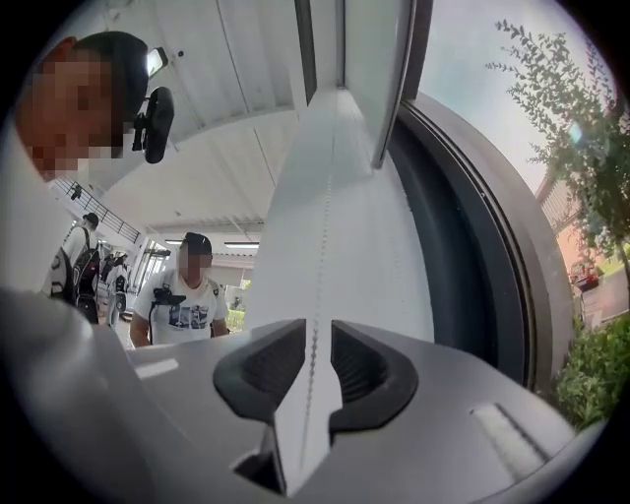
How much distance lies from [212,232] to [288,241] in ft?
11.213

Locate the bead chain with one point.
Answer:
(318, 294)

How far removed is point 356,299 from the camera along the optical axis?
0.494 feet

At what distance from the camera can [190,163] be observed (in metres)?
1.522

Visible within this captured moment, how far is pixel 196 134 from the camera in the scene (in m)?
1.067

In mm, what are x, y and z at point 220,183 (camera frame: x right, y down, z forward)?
(-1413, -985, 1869)

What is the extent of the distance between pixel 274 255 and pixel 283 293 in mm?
52

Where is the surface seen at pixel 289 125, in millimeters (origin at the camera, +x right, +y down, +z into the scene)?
(-261, -1217, 1189)

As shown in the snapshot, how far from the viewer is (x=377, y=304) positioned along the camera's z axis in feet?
0.484

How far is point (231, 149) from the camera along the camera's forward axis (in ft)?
4.613

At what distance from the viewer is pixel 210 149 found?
1.377m

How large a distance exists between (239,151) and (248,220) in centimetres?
141.1

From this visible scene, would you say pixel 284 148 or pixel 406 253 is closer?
pixel 406 253

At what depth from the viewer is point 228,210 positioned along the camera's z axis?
2394 mm

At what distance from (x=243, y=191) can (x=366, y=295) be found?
7.771 ft

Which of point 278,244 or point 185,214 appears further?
point 185,214

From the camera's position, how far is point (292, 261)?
0.611 ft

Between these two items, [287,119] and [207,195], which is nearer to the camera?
[287,119]
